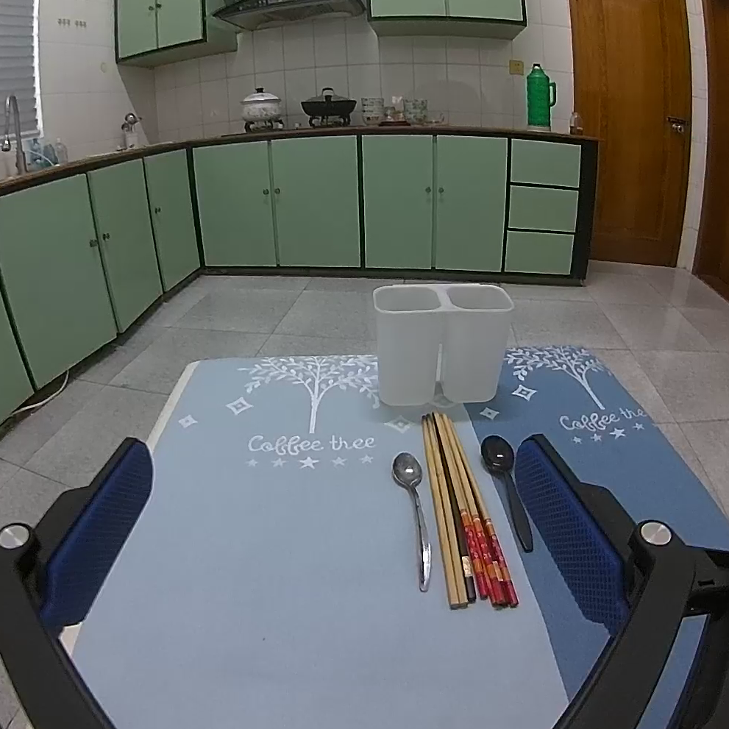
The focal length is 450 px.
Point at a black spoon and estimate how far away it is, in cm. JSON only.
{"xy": [494, 452], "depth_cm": 40.6}
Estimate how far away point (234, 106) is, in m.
2.66
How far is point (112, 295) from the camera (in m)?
1.72
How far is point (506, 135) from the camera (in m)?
1.93
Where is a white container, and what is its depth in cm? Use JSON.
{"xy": [408, 318], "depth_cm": 45.5}
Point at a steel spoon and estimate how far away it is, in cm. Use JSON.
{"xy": [404, 468], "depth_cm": 40.5}
